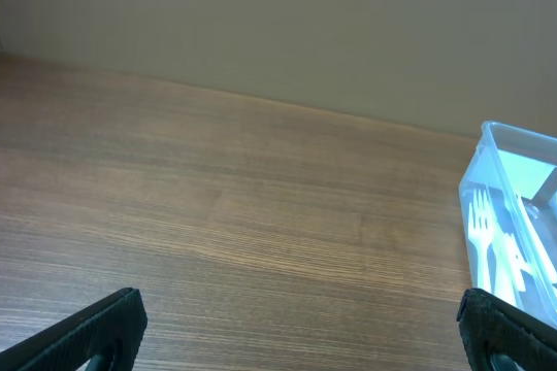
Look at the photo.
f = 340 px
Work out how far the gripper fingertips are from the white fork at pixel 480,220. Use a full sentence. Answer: The separation between the fingertips and the white fork at pixel 480,220 measures 342 millimeters.
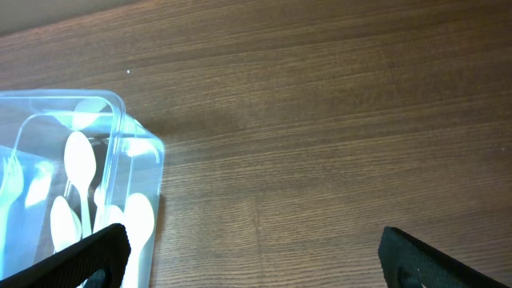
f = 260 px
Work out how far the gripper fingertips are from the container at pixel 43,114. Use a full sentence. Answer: The separation between the fingertips and the container at pixel 43,114 measures 256 millimeters.
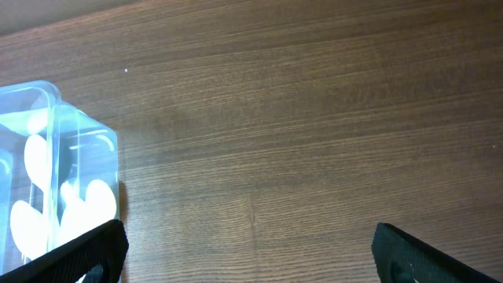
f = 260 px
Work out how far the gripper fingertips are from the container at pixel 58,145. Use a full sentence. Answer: The separation between the fingertips and the container at pixel 58,145 measures 261 millimeters.
